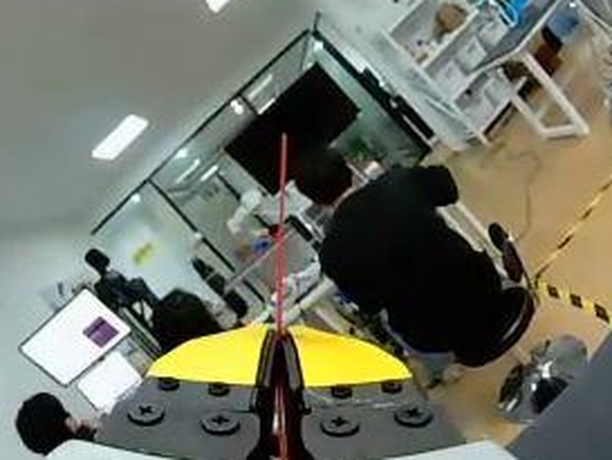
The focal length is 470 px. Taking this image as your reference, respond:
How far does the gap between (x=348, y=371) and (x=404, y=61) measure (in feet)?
14.938

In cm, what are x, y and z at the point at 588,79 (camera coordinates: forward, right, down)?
(312.9, 226.5, -105.7)

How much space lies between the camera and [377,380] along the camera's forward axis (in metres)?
0.084

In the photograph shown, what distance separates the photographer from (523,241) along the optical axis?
244.2cm

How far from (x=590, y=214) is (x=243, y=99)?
14.352 feet

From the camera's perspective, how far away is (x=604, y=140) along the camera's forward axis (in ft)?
7.724

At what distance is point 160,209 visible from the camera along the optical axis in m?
5.699

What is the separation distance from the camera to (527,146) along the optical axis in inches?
131.82

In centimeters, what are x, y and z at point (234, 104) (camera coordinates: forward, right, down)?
(548.7, -86.3, -149.6)

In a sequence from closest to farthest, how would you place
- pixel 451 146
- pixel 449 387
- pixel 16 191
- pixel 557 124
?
pixel 449 387, pixel 557 124, pixel 16 191, pixel 451 146

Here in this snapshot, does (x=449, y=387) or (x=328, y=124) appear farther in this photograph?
(x=328, y=124)

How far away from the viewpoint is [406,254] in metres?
1.426

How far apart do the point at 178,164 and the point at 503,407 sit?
4872 mm

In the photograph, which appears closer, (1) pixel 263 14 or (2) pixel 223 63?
(1) pixel 263 14

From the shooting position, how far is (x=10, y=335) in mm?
3231

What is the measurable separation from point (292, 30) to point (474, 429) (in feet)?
16.127

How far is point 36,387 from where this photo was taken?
121.87 inches

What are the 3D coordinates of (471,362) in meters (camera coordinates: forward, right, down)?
(1.428, 0.529, 0.446)

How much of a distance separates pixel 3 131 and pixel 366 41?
3589mm

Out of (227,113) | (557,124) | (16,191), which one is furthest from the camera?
(227,113)

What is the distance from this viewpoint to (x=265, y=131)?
7.217ft

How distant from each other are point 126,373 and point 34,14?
2.011 m

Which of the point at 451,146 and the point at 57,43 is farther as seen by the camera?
the point at 451,146
